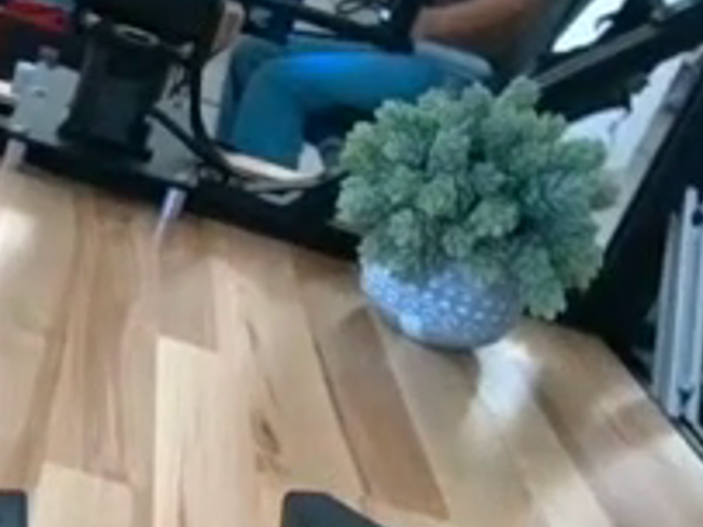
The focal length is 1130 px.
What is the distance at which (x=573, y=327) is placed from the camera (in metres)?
0.817

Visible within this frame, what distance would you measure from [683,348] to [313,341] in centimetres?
26.5

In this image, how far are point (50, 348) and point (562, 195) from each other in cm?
28.7

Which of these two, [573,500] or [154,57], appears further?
[154,57]

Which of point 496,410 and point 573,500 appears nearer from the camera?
point 573,500

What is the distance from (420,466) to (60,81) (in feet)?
1.262

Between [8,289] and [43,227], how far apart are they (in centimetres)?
10.3

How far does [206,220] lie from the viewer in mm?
742

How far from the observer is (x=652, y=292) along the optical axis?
0.805m

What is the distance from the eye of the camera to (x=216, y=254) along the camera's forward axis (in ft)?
2.277

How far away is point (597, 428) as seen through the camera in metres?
0.665

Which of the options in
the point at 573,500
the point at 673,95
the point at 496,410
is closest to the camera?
the point at 573,500

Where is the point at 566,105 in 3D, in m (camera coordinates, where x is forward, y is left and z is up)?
(0.773, -0.129, 0.098)

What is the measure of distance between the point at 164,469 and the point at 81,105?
1.190ft

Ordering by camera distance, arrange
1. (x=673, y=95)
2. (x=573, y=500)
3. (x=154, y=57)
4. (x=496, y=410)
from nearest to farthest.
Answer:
(x=573, y=500), (x=496, y=410), (x=154, y=57), (x=673, y=95)

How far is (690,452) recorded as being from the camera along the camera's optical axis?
2.250 ft

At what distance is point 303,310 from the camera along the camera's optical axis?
66.0 cm

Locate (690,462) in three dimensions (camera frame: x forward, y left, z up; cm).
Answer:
(66.8, -17.9, -11.1)

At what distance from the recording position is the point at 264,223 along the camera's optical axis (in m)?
0.762

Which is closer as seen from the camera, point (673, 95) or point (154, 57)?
point (154, 57)

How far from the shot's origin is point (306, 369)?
0.588 meters

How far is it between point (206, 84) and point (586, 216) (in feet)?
0.893

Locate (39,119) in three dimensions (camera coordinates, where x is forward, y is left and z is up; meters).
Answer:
(0.728, 0.205, 0.096)
